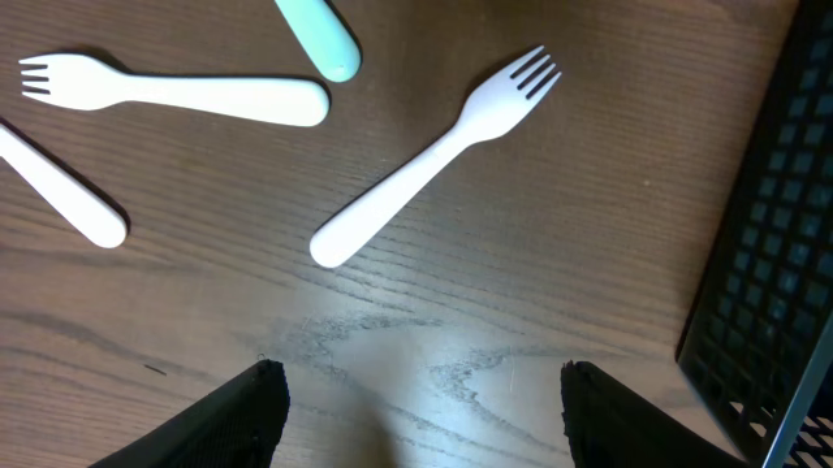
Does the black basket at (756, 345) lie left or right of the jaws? right
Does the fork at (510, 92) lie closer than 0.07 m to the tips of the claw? no
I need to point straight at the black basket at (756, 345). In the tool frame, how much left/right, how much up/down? right: 14.9 cm; down: 5.2 cm
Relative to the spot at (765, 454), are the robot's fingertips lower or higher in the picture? higher
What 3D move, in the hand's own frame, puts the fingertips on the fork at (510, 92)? right: 4.4 cm; up: 4.4 cm; forward: 14.3 cm
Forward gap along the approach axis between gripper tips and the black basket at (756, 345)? 7.4 cm
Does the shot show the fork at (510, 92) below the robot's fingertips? no
